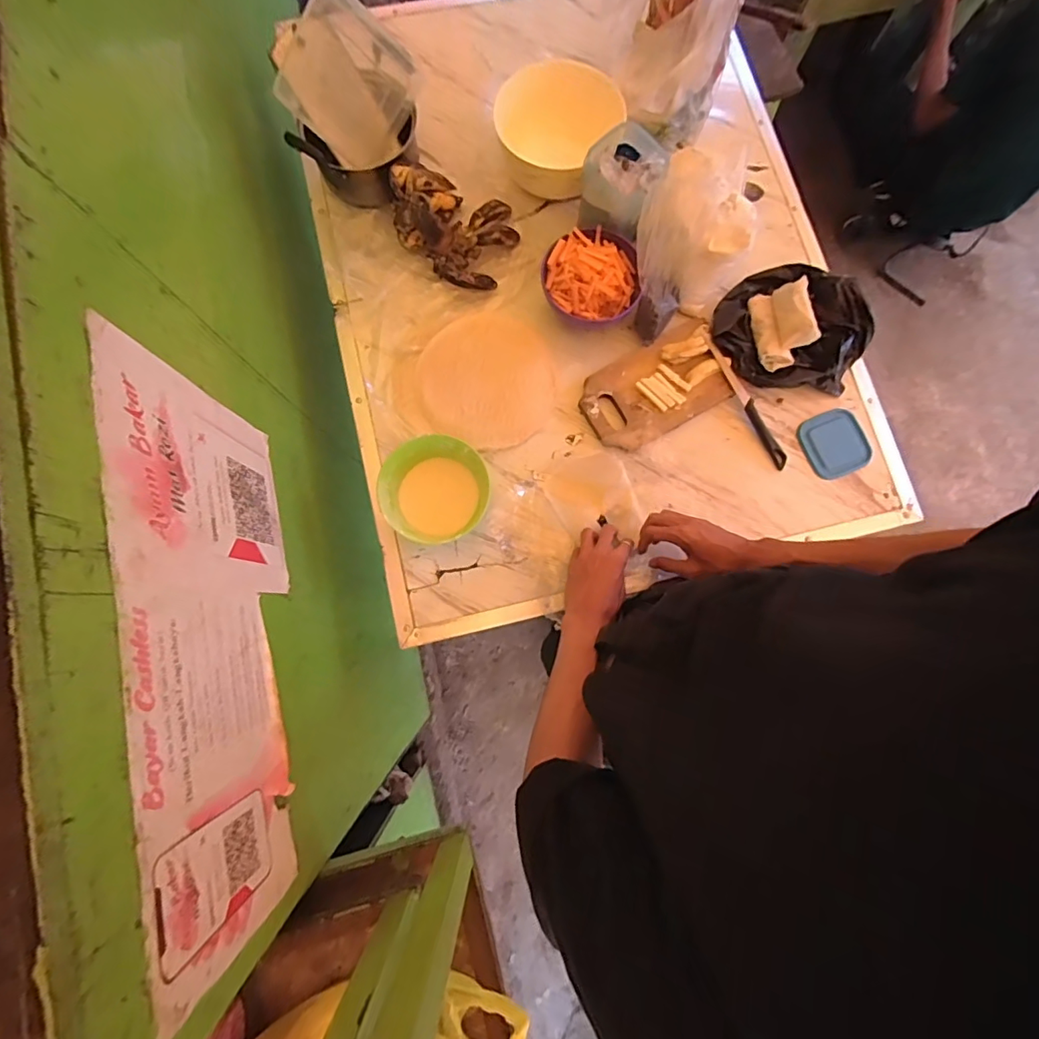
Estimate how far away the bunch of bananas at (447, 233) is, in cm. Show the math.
Opposite edges: (389, 180), (520, 241)
Real size ≈ 22.2 cm
Size in the image = √((520 − 389)² + (241 − 180)²) = 145 px
Focal length ≈ 510 px
Distance = focal length × real size / size in the image = 510 × 22.2 / 145 = 78.1 cm
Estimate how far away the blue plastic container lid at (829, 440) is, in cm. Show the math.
Opposite edges: (821, 413), (850, 474)
Real size ≈ 10.4 cm
Size in the image = √((850 − 821)² + (474 − 413)²) = 68 px
Distance = focal length × real size / size in the image = 510 × 10.4 / 68 = 78.0 cm
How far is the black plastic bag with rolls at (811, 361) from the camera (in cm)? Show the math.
Opposite edges: (709, 327), (875, 327)
Real size ≈ 25.1 cm
Size in the image = 875 − 709 = 166 px
Distance = focal length × real size / size in the image = 510 × 25.1 / 166 = 77.1 cm
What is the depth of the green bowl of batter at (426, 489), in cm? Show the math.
Opposite edges: (377, 489), (490, 489)
Real size ≈ 16.2 cm
Size in the image = 490 − 377 = 113 px
Distance = focal length × real size / size in the image = 510 × 16.2 / 113 = 73.1 cm
